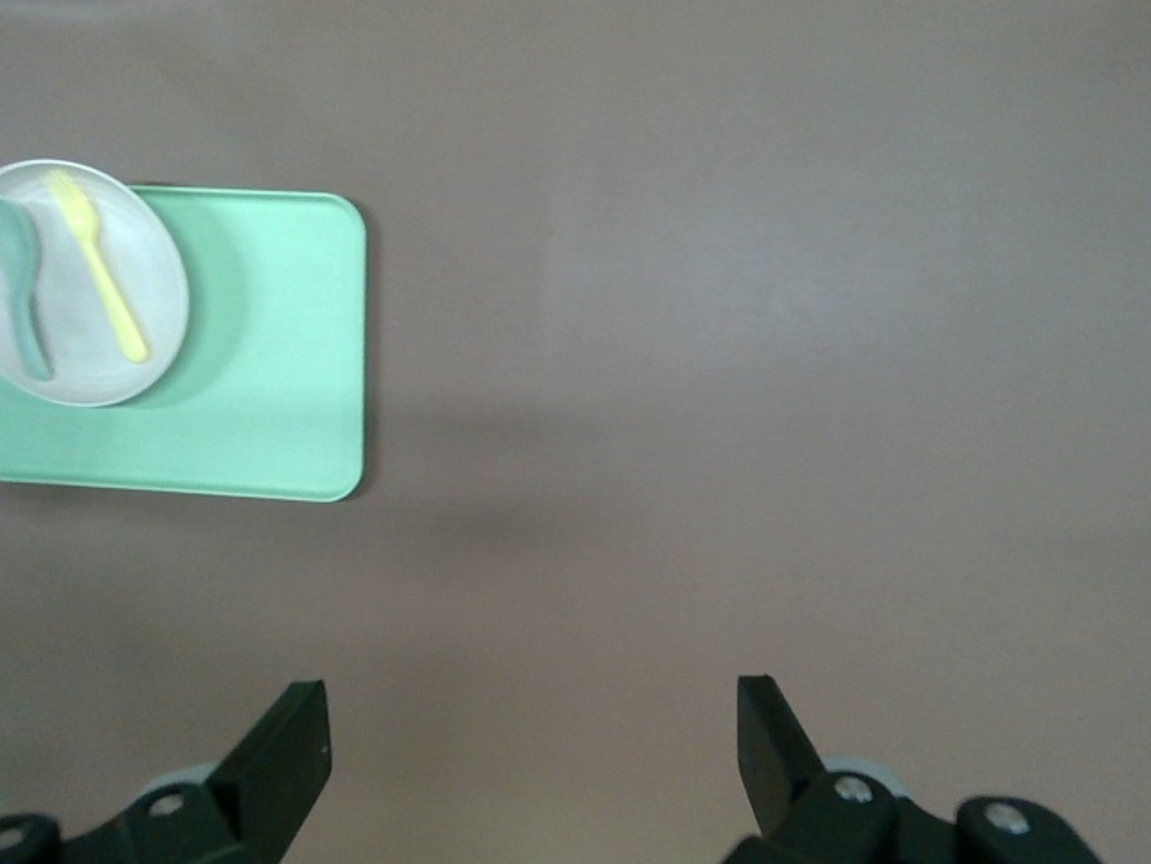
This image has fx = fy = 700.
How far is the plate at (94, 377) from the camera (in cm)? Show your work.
Physical size ≈ 20.2 cm
Opposite edges: (94, 170), (94, 405)
Apparent size = 405 - 170 = 235 px
Distance = focal length · physical size / apparent size = 700 · 20.2 / 235 = 60.2 cm
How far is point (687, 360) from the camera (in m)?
0.591
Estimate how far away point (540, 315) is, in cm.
59.4
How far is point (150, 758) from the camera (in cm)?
67.7
